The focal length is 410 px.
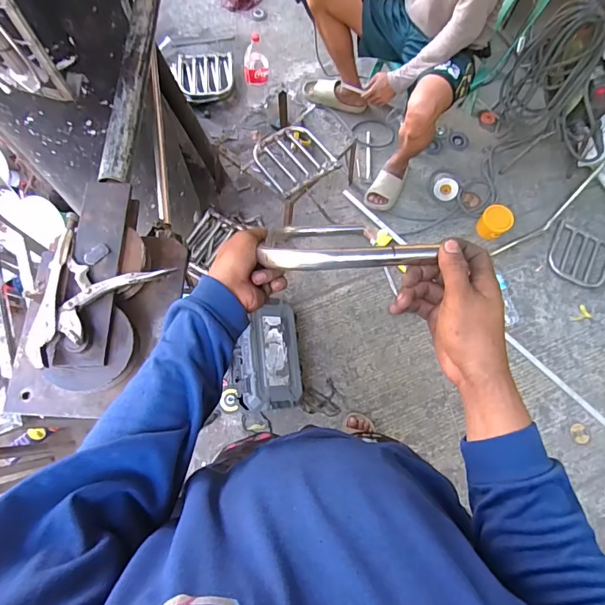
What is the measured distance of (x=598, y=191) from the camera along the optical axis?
5.759ft

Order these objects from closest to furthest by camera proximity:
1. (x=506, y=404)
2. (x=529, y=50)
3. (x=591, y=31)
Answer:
1. (x=506, y=404)
2. (x=591, y=31)
3. (x=529, y=50)

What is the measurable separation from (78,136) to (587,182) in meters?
1.915

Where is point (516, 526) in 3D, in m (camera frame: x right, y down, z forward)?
(0.178, 0.187, 0.342)

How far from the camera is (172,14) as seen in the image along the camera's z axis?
2009mm

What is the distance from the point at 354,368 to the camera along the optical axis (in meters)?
1.532

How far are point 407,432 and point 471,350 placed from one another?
1.199m

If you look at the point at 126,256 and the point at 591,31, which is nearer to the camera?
the point at 126,256

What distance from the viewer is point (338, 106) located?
73.53 inches

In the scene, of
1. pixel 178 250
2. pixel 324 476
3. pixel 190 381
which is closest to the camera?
pixel 324 476

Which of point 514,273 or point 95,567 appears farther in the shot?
point 514,273

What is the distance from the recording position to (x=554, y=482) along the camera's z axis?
1.112 feet

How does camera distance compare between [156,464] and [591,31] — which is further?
[591,31]

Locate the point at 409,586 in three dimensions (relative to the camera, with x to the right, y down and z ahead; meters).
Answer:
(0.054, 0.144, 0.208)

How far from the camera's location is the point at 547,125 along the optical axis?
1.588m

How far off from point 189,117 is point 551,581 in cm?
148.6

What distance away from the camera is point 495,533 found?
357 millimetres

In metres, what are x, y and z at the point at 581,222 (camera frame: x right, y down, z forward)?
(1.178, -0.337, 1.735)

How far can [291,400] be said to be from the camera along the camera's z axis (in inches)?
53.55

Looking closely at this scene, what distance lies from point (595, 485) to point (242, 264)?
1.635 meters

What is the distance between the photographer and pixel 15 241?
1091 millimetres

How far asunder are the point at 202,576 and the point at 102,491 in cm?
16.5

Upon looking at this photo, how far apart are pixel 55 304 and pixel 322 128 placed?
1545 mm
